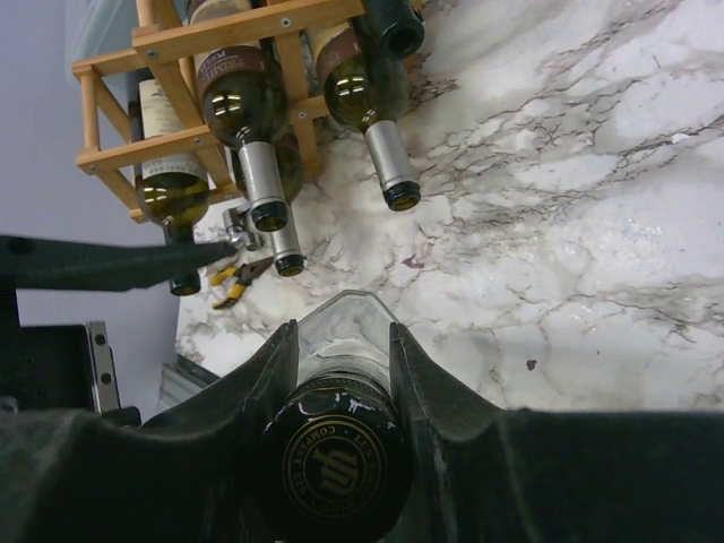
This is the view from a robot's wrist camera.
So is the black cap @ (336, 466) further from the camera than 200 millimetres, would you say?
No

The point at (675, 138) and the point at (308, 234): how much farther off is the second one? (Unit: mm) No need to be exact.
264 millimetres

please estimate depth for the point at (301, 411)
(Unit: mm) No need to be exact.
89 millimetres

depth from camera for the point at (694, 102)
(Unit: mm) No need to be exact.
285 millimetres

